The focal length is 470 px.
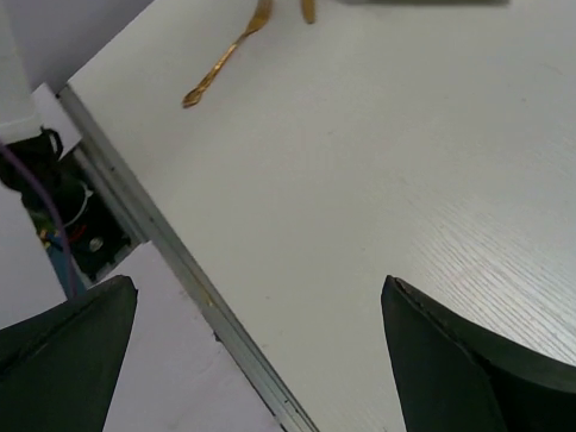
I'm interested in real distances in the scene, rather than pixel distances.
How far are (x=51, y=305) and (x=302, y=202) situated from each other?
0.332 meters

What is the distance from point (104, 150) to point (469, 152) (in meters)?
0.476

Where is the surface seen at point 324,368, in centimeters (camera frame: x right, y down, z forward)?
(3.2, 13.3, 40.2)

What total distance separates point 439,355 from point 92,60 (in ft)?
2.640

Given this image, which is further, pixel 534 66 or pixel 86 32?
pixel 86 32

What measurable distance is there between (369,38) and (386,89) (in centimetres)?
8.2

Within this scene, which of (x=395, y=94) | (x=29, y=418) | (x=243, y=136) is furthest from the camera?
(x=243, y=136)

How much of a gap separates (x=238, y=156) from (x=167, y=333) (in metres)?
0.216

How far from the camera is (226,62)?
0.631 meters

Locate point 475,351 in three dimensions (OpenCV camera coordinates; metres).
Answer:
(0.035, 0.025, 0.086)

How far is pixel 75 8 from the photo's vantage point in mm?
751

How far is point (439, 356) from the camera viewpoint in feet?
0.321

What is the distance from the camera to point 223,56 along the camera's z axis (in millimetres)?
636

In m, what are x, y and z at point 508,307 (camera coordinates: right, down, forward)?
(0.176, 0.073, 0.370)

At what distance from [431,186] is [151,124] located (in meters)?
0.386

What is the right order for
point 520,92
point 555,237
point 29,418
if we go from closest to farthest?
1. point 29,418
2. point 555,237
3. point 520,92

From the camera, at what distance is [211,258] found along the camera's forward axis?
1.635 feet

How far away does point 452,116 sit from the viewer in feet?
1.526

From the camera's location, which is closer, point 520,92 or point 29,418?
point 29,418

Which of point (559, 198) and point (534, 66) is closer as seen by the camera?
point (559, 198)

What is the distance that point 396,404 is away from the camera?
369 mm

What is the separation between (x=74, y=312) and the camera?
0.105 m

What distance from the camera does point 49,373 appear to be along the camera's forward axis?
0.091 m
